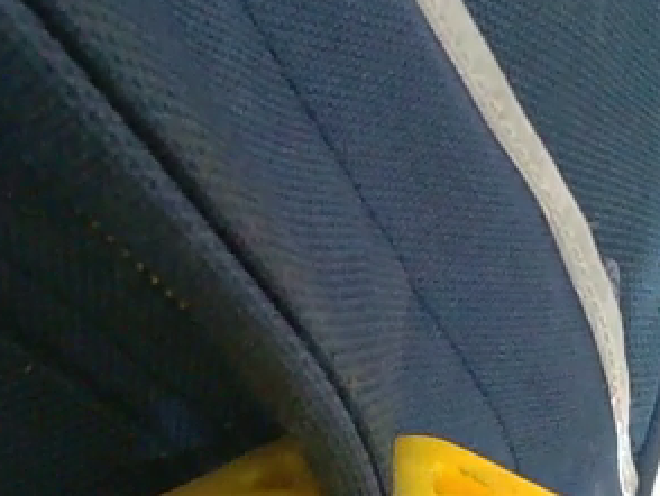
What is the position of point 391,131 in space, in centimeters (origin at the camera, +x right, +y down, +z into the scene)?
(0.7, -1.2, 9.1)

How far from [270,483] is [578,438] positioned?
0.075 metres

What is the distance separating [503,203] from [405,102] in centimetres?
2.5

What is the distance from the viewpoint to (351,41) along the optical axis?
8.4 centimetres

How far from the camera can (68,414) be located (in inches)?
3.07

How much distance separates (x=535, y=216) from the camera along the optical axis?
0.386ft

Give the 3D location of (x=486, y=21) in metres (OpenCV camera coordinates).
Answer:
(0.020, -0.029, 0.111)

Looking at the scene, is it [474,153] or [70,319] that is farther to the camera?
[474,153]

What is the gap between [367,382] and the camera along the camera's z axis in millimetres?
75

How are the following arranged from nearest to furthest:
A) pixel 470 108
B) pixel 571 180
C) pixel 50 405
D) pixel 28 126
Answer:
pixel 28 126
pixel 50 405
pixel 470 108
pixel 571 180

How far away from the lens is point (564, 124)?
0.421ft

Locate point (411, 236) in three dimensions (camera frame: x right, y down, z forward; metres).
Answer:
(0.009, -0.001, 0.098)

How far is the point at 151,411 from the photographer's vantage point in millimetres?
81

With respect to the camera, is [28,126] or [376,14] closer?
[28,126]

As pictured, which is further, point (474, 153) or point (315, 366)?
point (474, 153)

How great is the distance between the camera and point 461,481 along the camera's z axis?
0.262 feet

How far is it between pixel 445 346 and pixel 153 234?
0.057m

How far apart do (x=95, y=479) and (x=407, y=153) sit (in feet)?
0.147

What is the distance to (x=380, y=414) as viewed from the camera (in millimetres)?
76

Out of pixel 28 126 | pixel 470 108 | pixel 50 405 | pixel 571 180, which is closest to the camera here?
pixel 28 126

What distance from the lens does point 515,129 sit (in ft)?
0.379

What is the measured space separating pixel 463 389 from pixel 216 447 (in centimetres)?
3.9
